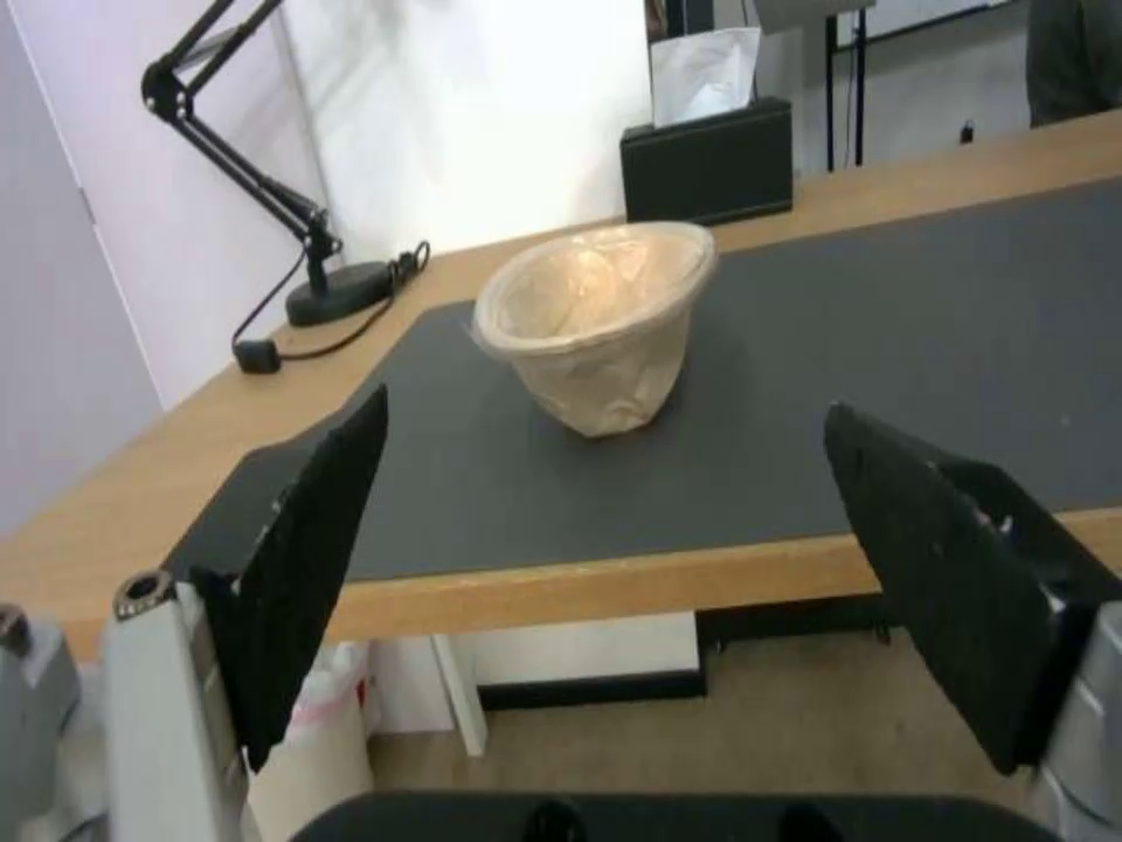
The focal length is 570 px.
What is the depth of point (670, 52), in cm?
68.4
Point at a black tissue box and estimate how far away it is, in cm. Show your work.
Pixel: (711, 171)
Endpoints: (624, 182), (792, 151)
Apparent size = sqrt((792 - 624)**2 + (182 - 151)**2) = 171 px
Actual size ~ 19.6 cm
Distance from the camera = focal length * actual size / apparent size = 570 * 19.6 / 171 = 65.3 cm
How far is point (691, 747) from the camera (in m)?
1.116
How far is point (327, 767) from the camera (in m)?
1.043
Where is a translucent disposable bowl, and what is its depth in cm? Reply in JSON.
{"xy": [562, 340], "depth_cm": 28.1}
